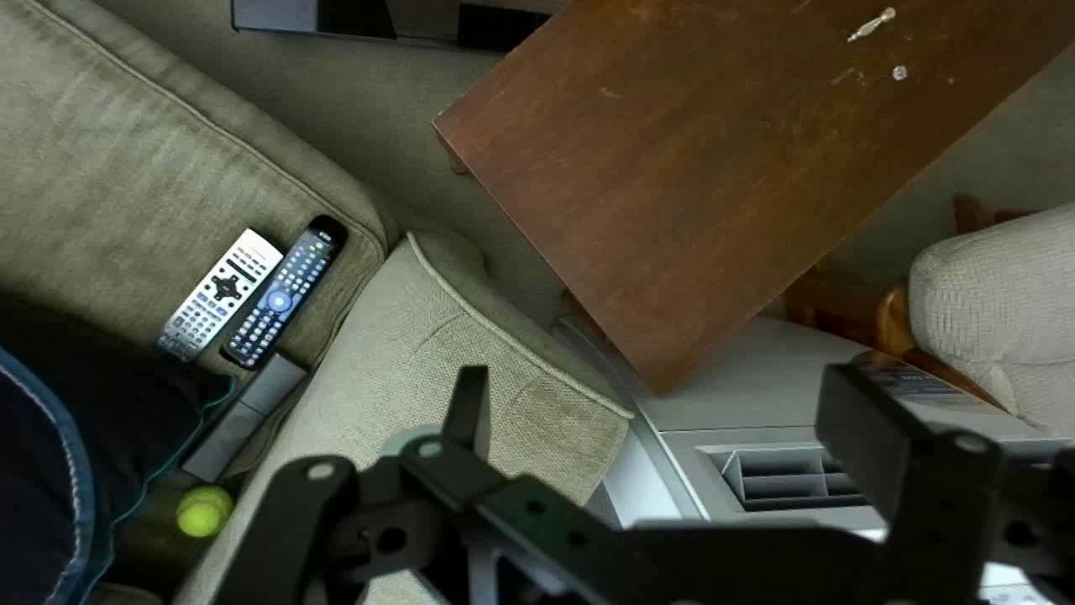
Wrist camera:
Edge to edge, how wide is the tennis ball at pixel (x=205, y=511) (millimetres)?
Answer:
Maybe 59 mm.
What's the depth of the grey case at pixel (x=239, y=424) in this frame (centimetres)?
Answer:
About 77.6 cm.
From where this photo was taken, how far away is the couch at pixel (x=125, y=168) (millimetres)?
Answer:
Roughly 711 mm.
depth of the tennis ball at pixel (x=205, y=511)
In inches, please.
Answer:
Somewhere near 29.7 in.
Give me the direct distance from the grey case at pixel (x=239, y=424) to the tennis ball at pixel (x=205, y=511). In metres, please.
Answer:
I get 0.109 m.
